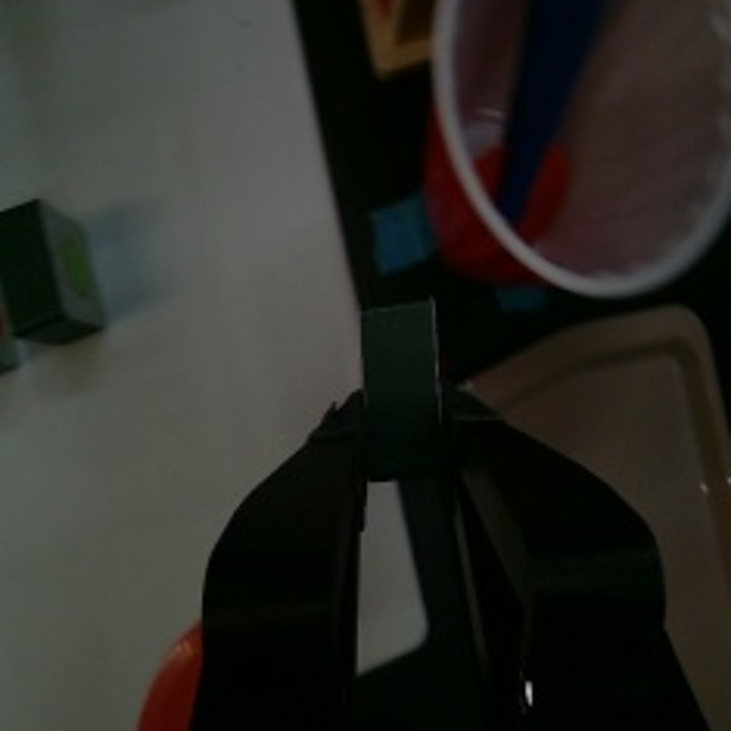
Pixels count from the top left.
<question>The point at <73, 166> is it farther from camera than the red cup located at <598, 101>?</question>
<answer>yes</answer>
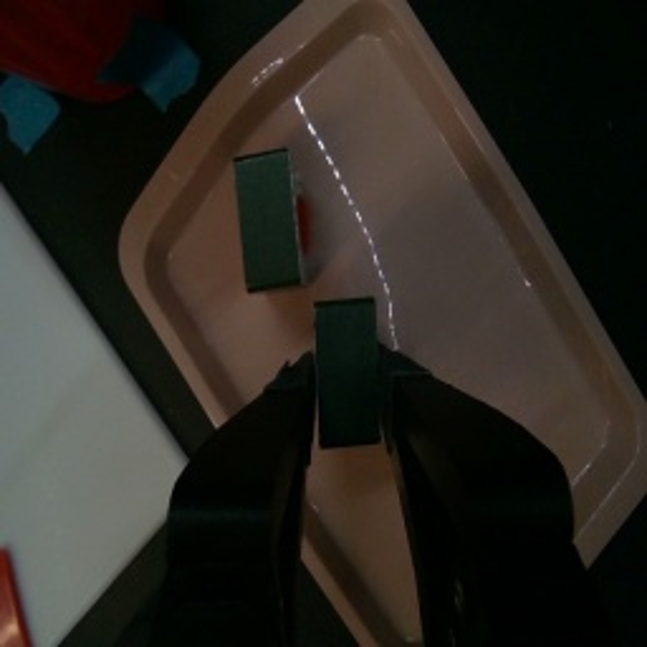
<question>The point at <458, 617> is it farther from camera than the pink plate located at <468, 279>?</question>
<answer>no</answer>
